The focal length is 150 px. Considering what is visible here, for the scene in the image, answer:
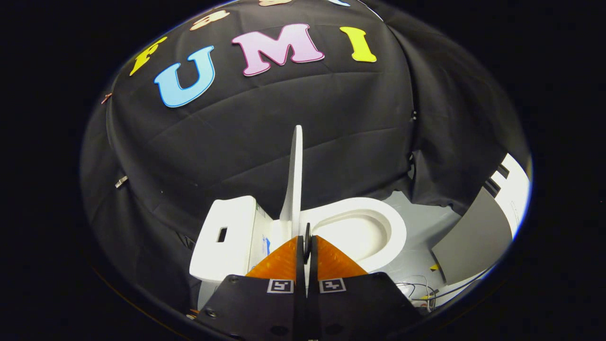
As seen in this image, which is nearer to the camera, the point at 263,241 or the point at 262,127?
the point at 263,241

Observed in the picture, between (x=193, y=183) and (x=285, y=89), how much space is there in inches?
27.36

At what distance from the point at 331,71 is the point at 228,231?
0.84 meters

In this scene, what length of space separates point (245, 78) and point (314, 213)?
72.5cm

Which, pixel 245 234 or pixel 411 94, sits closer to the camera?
pixel 245 234

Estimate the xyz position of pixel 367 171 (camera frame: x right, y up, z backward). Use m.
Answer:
(0.386, 0.038, -0.946)

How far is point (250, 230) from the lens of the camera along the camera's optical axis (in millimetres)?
407

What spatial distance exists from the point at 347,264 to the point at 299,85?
2.353ft

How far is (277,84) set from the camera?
21.45 inches

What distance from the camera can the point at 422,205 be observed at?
95.8cm

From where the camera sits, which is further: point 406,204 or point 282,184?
point 406,204

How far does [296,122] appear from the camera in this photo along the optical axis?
66.5 centimetres

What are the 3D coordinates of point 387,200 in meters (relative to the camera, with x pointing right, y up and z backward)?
(0.635, -0.212, -1.107)

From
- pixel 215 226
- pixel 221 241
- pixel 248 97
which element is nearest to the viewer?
pixel 221 241

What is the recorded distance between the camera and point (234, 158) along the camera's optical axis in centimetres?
66.9

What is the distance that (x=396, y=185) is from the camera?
115.1 cm

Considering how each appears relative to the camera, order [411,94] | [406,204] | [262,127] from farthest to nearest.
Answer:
[406,204] → [411,94] → [262,127]

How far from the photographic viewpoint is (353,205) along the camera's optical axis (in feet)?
2.05

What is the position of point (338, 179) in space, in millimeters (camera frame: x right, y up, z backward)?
(190, -20, -916)

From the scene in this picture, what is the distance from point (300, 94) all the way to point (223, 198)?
72.0 cm

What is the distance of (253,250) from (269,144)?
519mm

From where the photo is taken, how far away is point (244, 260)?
0.993 ft

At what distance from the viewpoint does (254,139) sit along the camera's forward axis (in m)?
0.66
